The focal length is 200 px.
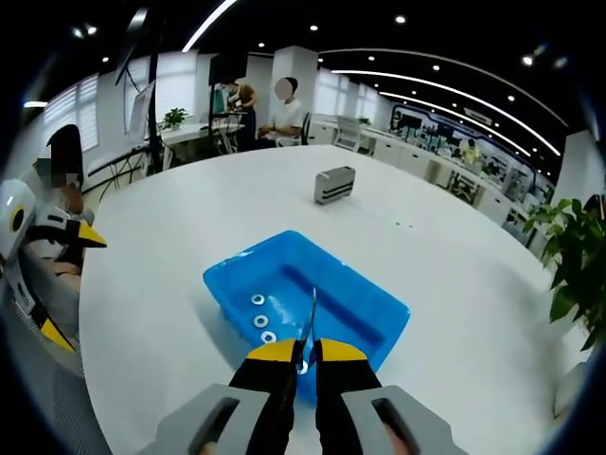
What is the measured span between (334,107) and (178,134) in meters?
4.045

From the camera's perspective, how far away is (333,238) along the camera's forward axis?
336 millimetres

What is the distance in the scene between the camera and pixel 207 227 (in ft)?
1.045

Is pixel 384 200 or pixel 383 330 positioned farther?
pixel 384 200

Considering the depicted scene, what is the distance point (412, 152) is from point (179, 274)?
2.470 meters

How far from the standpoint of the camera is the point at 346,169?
43.4 centimetres

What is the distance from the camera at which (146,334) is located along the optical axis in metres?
0.153

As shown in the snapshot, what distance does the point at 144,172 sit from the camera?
1.549m

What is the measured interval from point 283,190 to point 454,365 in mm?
476

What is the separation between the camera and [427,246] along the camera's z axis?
0.351 meters

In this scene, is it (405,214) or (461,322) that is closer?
(461,322)

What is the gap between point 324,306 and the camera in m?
0.221

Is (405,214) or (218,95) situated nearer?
(405,214)

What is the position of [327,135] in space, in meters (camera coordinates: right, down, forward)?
(0.315, -1.549, 2.650)

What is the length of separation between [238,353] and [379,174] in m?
0.712

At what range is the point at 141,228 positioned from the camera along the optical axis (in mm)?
293

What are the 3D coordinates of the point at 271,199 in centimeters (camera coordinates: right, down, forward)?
(-7.4, -8.8, 42.1)

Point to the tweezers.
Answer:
(311, 318)

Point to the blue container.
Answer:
(379,306)
